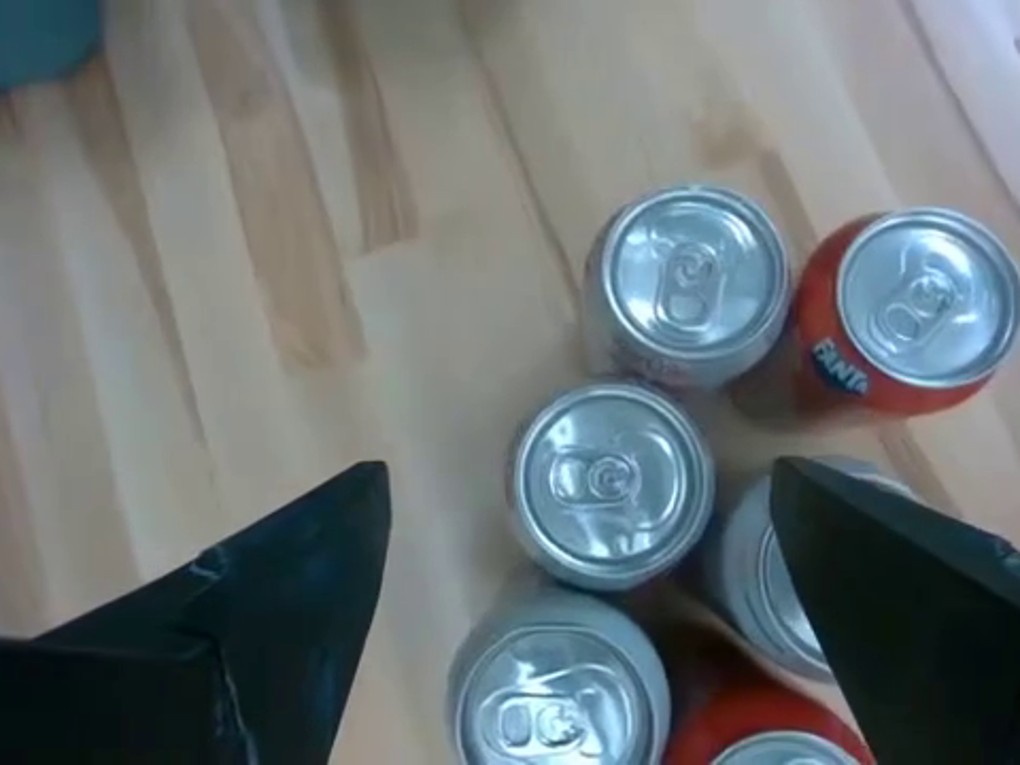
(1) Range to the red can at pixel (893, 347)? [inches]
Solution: About 7.8 in.
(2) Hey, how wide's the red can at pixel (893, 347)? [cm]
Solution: It measures about 5.9 cm.
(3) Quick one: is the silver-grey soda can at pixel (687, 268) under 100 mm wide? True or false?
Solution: True
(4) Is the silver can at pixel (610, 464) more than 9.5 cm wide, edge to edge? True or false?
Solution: False
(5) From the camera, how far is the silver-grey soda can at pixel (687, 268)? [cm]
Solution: It's about 20.4 cm away.
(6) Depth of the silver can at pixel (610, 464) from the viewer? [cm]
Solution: 19.7 cm, roughly.
